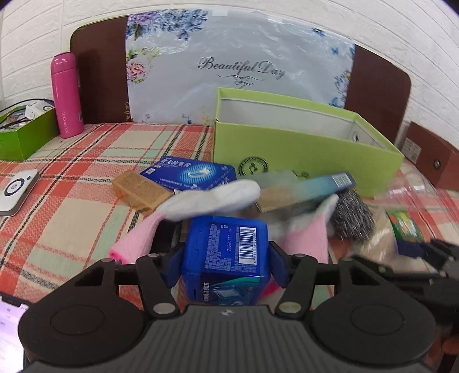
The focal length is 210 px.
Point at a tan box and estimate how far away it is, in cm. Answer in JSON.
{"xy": [140, 190], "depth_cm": 21.5}
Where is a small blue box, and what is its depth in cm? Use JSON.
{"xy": [229, 252], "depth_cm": 11.8}
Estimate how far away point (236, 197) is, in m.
0.16
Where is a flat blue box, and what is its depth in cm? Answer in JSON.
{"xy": [189, 173], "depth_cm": 22.7}
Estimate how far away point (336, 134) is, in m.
0.37
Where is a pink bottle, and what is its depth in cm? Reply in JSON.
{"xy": [67, 94], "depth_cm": 32.2}
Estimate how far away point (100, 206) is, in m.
0.22
